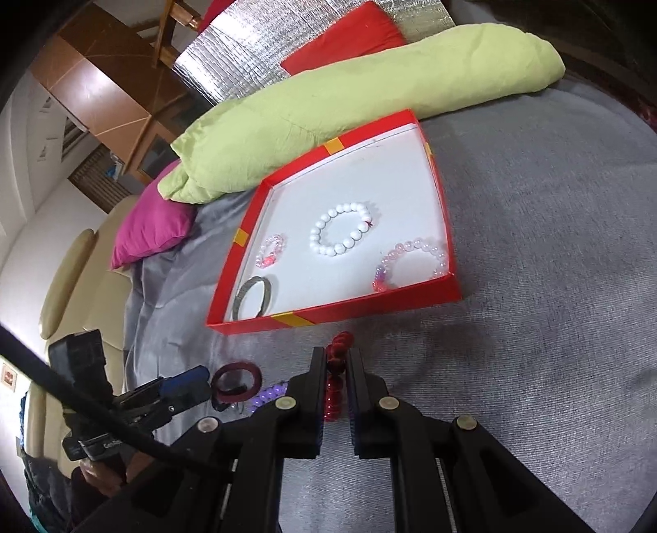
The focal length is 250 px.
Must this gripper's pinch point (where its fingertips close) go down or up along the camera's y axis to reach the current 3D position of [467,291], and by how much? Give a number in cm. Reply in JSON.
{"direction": "up", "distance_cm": 3.5}

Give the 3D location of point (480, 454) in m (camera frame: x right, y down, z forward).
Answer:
(0.043, 0.049, 0.053)

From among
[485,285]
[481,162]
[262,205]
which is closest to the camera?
[485,285]

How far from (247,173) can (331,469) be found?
0.471m

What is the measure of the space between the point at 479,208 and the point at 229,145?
0.420 meters

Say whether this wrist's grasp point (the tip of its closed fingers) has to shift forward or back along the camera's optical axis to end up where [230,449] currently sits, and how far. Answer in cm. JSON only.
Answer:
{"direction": "back", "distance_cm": 6.7}

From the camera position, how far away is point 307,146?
35.4 cm

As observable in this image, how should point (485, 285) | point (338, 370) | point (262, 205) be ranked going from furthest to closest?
point (262, 205) → point (485, 285) → point (338, 370)

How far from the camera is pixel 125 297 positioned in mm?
652

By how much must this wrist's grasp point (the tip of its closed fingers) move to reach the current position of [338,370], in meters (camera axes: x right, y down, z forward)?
(0.001, 0.004, -0.008)

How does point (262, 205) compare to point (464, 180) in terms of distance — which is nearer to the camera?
point (464, 180)

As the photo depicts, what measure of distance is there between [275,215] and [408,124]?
23.0 centimetres

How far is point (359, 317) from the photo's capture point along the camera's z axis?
7.28 inches

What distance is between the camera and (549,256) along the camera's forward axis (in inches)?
4.81

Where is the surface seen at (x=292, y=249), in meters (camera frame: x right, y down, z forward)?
(-0.046, -0.045, 0.279)

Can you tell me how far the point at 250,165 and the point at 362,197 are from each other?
270 millimetres

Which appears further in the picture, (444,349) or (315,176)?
(315,176)

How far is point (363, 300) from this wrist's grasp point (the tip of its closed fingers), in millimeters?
46

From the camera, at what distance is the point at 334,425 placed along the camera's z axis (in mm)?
155

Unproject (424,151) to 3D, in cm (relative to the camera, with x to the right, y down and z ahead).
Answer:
(10.1, -15.2, 23.7)

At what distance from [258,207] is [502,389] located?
388 millimetres

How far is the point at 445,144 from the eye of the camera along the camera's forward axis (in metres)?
0.234

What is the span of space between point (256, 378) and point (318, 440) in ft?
0.525

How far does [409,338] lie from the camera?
0.513 ft

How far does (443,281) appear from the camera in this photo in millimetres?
133

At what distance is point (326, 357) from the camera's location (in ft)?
0.391

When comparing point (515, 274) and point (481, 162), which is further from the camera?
point (481, 162)
